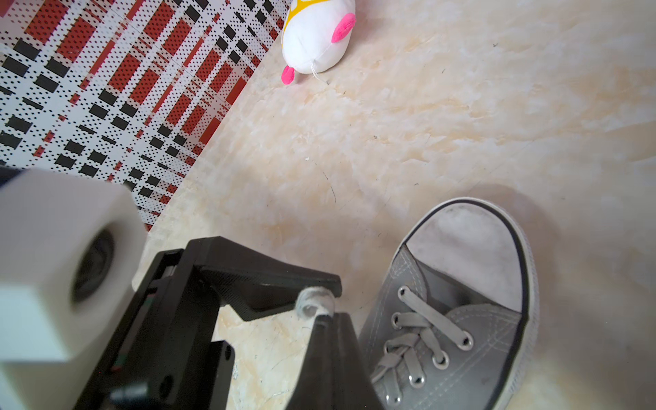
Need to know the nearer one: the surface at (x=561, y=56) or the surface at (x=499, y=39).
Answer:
The surface at (x=561, y=56).
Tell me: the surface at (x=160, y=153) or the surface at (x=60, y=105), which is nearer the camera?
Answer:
The surface at (x=60, y=105).
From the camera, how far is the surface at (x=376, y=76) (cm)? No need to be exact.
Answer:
30 centimetres.
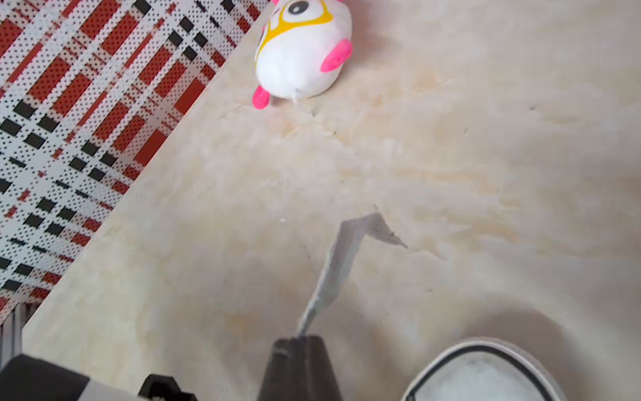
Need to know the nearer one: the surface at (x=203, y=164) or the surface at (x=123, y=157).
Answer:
The surface at (x=203, y=164).
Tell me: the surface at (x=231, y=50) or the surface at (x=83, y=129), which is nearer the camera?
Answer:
The surface at (x=83, y=129).
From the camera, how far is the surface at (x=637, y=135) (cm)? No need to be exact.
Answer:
23 centimetres.
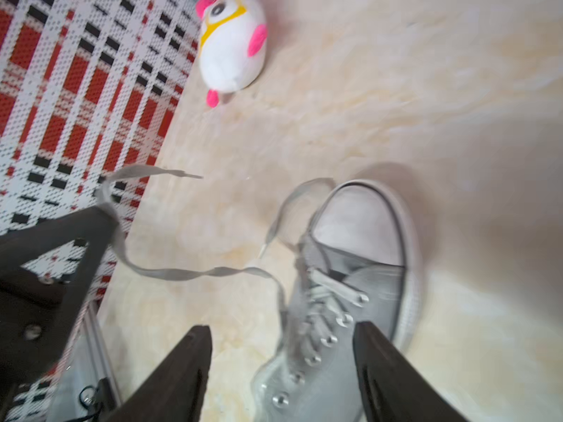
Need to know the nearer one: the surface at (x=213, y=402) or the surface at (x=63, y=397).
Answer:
The surface at (x=213, y=402).
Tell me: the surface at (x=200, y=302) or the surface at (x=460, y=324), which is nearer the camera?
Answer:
The surface at (x=460, y=324).
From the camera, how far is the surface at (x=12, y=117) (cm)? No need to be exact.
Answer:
40 centimetres.
